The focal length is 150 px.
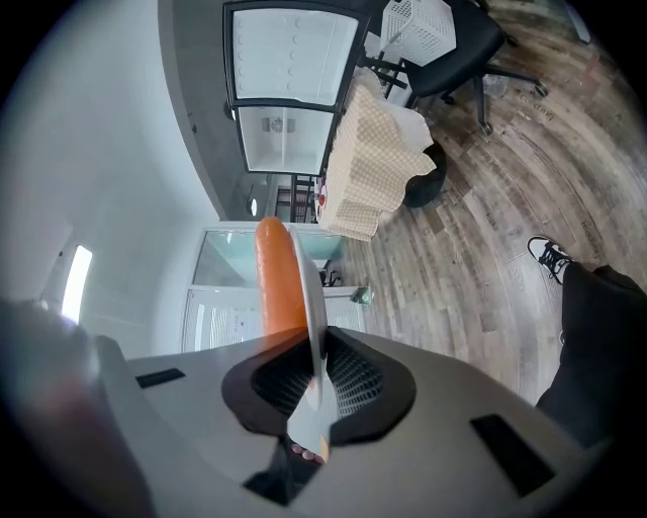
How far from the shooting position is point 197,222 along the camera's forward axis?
2.04m

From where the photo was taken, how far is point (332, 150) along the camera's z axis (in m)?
0.69

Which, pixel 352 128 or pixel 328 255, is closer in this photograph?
pixel 352 128

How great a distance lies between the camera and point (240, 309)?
5.484 ft

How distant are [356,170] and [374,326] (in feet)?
5.56

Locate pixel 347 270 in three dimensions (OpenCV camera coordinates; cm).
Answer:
(36.7, 26.9, 258.3)

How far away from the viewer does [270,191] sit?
4.79 meters

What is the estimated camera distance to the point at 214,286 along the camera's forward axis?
1.72 m

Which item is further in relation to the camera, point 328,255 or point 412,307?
point 328,255

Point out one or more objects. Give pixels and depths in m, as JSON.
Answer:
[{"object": "plate", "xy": [314, 305], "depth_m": 0.096}, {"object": "carrot", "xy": [278, 278], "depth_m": 0.104}]

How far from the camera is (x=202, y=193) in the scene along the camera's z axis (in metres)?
1.63

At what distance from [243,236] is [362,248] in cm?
182.8

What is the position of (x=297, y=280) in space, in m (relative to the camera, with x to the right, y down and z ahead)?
(-0.020, 0.018, 0.104)

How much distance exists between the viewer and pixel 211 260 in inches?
83.99

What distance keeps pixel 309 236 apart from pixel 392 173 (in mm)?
1963

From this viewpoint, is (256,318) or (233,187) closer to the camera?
(256,318)

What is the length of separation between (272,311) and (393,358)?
0.271 feet

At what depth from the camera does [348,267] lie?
8.374 ft
